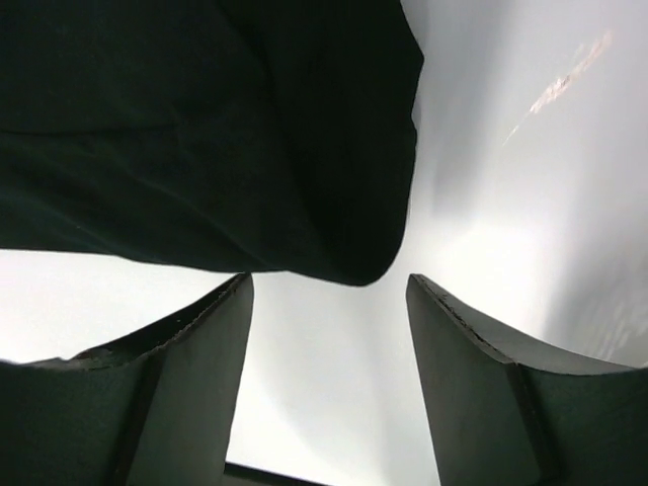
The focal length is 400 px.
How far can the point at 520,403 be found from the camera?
0.06m

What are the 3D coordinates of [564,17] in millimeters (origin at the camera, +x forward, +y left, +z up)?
(144, -82, 83)

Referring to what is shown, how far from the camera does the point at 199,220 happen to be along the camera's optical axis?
0.715 ft

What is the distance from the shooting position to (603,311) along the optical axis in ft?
0.69

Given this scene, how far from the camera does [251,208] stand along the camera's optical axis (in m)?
0.20

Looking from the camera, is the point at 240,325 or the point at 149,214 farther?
the point at 149,214

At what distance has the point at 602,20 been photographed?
14.3cm

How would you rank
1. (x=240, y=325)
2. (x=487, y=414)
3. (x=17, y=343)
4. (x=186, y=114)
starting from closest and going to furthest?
(x=487, y=414)
(x=240, y=325)
(x=186, y=114)
(x=17, y=343)

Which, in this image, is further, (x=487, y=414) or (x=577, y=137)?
(x=577, y=137)

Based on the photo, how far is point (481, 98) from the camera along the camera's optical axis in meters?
0.17

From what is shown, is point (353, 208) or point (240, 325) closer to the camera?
point (240, 325)

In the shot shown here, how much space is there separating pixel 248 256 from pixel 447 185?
0.12 metres

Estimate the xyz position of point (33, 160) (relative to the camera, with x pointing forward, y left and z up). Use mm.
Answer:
(221, 172, 48)

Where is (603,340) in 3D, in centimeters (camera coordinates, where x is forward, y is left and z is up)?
(21.9, -14.6, -5.2)

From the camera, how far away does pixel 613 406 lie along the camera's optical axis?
1.75 inches

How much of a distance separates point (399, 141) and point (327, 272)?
0.08m

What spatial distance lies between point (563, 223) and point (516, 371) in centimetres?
14.7

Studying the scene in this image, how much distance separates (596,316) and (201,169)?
21.9 centimetres

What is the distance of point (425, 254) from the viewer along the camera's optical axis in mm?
216

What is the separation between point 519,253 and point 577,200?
0.04 metres

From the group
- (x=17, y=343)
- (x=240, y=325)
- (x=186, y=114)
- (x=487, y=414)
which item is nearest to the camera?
(x=487, y=414)

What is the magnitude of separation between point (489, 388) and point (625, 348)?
0.612 ft

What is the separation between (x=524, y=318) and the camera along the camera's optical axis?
0.738 ft
